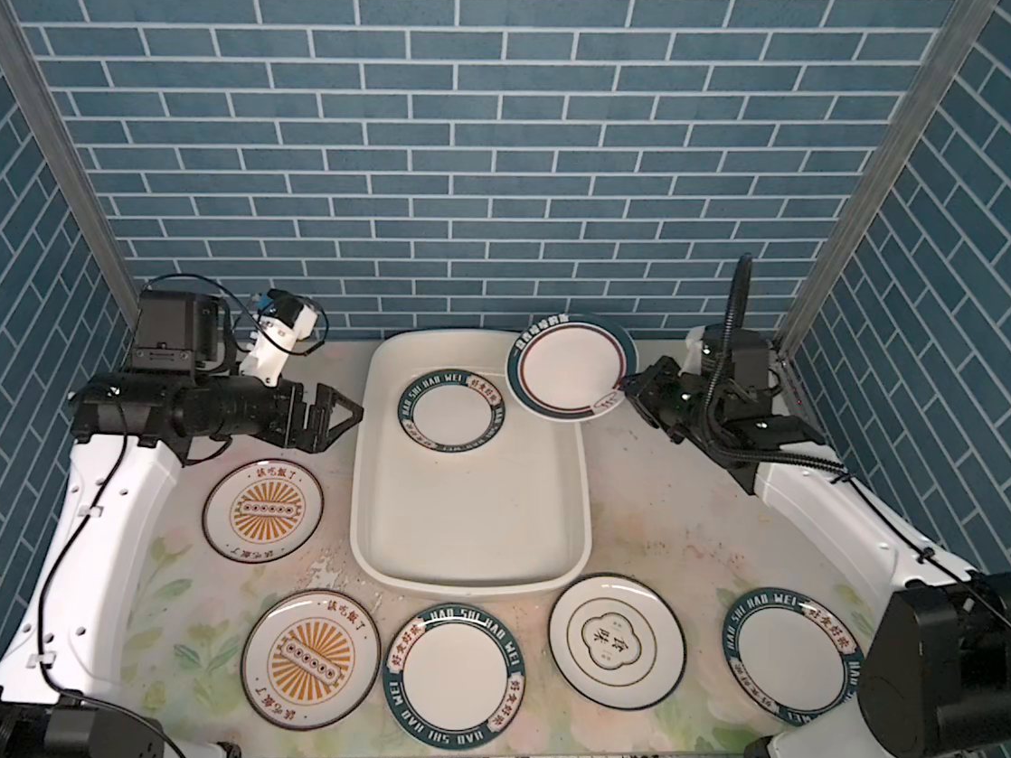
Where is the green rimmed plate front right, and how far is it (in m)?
(796, 658), 0.872 m
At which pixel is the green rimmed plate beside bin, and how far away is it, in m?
(449, 410), 1.122 m
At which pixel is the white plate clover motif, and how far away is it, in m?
(616, 641), 0.881 m
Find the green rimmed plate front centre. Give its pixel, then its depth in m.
(454, 677), 0.848 m
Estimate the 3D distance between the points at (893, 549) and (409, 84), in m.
0.776
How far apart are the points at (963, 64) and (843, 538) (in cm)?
73.3
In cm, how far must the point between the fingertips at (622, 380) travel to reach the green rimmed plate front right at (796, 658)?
42.8
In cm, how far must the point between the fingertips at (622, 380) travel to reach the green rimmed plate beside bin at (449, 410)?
33.2
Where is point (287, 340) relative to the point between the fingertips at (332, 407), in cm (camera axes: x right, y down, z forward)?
-3.1, -6.6, -8.0
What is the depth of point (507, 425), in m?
1.104
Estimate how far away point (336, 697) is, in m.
0.832
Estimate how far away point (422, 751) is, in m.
0.795
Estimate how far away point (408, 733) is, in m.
0.795
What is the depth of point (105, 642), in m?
0.427
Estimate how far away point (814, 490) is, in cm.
56.6
